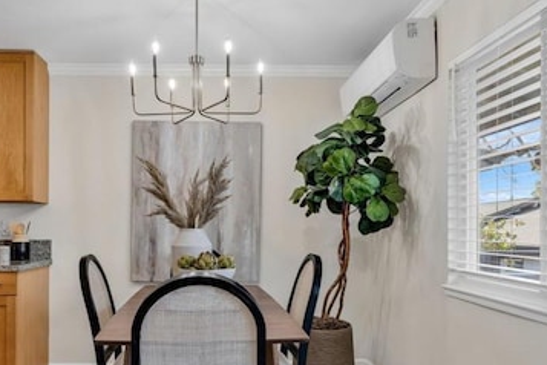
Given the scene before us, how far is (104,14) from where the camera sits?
10.1 feet

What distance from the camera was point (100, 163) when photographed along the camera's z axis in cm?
394

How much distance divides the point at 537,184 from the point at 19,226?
11.1 feet

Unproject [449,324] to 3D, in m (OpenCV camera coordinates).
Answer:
(0.92, 0.75, 2.71)

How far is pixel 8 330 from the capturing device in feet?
10.6

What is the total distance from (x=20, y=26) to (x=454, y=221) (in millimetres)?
2892

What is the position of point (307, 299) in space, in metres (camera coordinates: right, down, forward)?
(0.17, 0.60, 2.55)

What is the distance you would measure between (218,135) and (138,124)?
2.08ft

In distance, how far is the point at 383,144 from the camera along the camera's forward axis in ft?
12.7

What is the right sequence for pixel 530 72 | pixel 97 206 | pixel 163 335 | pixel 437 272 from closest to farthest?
pixel 163 335, pixel 530 72, pixel 437 272, pixel 97 206

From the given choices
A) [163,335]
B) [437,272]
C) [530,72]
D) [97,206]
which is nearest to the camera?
[163,335]

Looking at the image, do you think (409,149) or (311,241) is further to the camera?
(311,241)

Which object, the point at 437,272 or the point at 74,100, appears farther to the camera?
the point at 74,100

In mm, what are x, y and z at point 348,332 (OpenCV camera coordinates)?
(506, 1028, 3452)

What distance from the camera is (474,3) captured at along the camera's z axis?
2.65 metres

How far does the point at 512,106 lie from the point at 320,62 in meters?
1.93

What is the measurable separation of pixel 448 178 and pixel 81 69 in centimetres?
285

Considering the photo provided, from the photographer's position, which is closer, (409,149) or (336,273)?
(409,149)

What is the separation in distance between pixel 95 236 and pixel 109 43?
1.46 m

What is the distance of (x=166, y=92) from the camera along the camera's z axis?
405 cm

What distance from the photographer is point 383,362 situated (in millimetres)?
3694

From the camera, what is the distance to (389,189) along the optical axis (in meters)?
3.28
